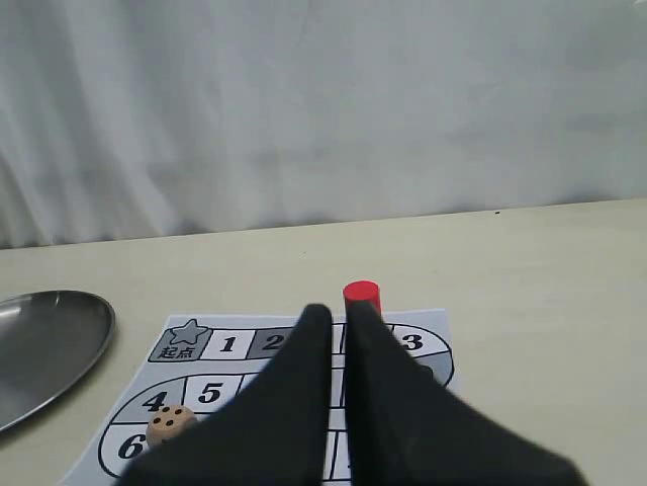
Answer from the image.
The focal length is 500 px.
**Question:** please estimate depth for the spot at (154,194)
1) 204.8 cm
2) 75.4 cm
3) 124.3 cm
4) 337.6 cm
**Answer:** 2)

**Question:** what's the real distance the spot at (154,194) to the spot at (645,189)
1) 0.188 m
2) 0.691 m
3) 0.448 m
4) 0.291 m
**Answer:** 2)

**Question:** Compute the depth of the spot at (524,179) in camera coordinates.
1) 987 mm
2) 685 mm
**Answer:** 2)

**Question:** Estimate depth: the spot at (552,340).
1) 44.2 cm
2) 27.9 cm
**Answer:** 1)

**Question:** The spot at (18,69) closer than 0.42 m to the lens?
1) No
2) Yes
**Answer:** 1)

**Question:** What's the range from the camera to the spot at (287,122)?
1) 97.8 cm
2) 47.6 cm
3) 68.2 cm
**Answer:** 3)

